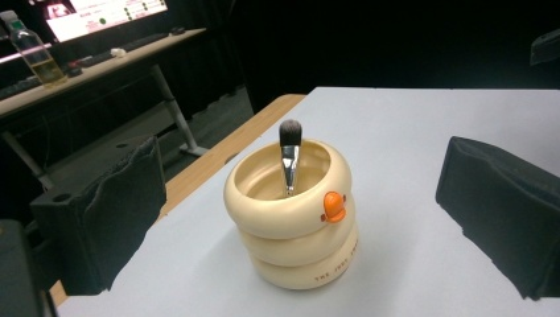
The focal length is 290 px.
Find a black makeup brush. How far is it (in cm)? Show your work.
Position in the image: (291, 127)
Endpoints: (289, 119), (295, 185)
Apparent size = sqrt((295 - 289)**2 + (185 - 119)**2) = 66 px
Real size ~ 5.8 cm
Depth = focal length * real size / apparent size = 290 * 5.8 / 66 = 25.5 cm
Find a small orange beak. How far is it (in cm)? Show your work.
Position in the image: (333, 201)
Endpoints: (332, 222), (336, 192)
Apparent size = sqrt((336 - 332)**2 + (222 - 192)**2) = 30 px
Real size ~ 2.1 cm
Depth = focal length * real size / apparent size = 290 * 2.1 / 30 = 20.3 cm
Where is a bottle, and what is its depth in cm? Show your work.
Position in the image: (25, 41)
Endpoints: (22, 54), (40, 41)
Apparent size = sqrt((40 - 22)**2 + (54 - 41)**2) = 22 px
Real size ~ 7.1 cm
Depth = focal length * real size / apparent size = 290 * 7.1 / 22 = 93.6 cm
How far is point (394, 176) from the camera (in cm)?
33.3
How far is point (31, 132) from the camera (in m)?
1.293
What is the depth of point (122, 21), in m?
1.467
